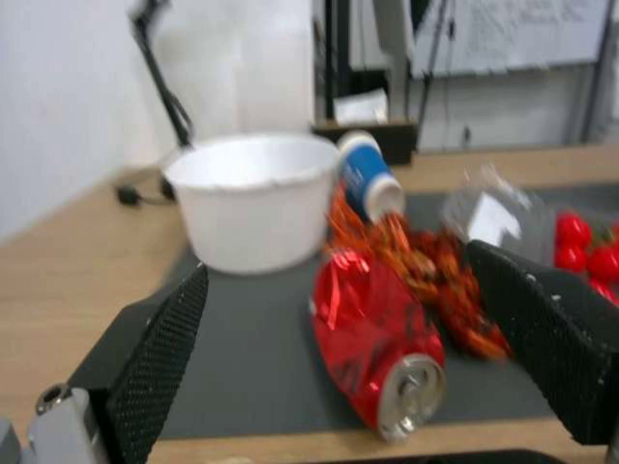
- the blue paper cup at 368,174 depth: 45.5 cm.
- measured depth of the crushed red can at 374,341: 23.3 cm.
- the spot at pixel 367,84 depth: 267.0 cm.
